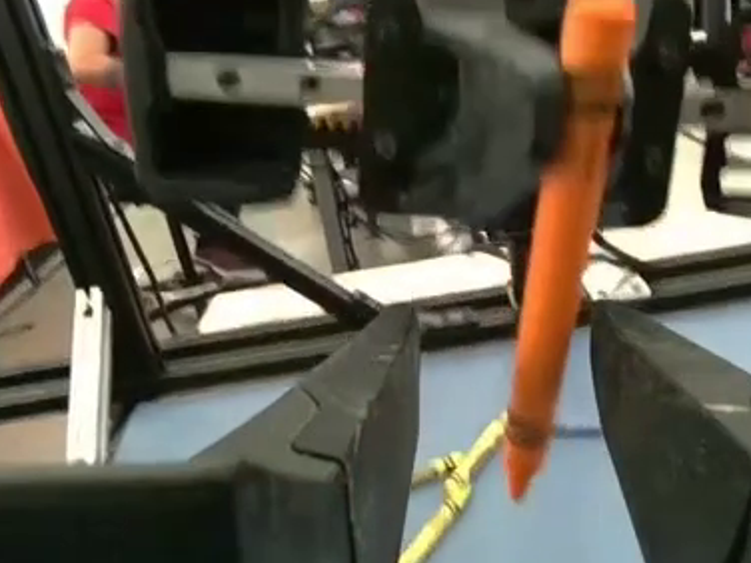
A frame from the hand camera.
In this image, the depth of the orange wax crayon seen at (562, 236) is roughly 99 millimeters.
Measured sideways from the fingers, the position of the orange wax crayon seen at (562, 236) is 8 millimeters right.
To point right at the orange wax crayon seen at (562, 236), the image-frame shift for the gripper is up.
